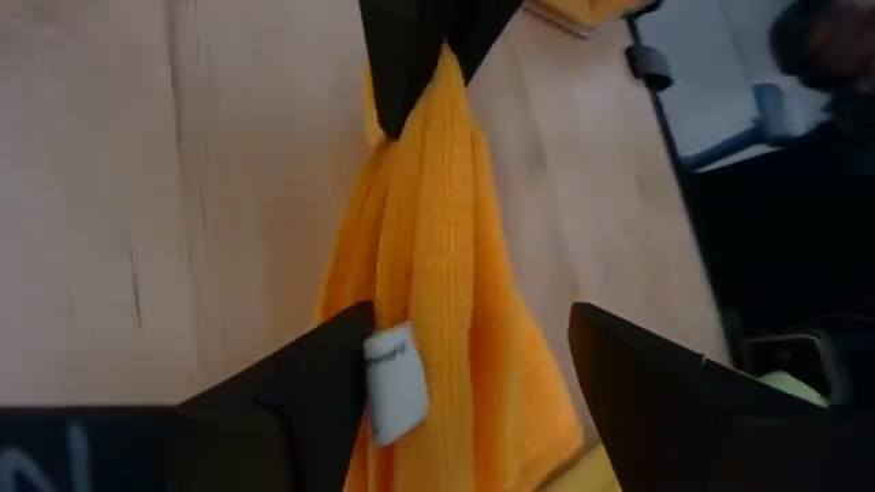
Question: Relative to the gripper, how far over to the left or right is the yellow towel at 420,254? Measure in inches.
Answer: left by 0.6

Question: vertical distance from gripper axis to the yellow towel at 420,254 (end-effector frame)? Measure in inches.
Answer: up by 0.8

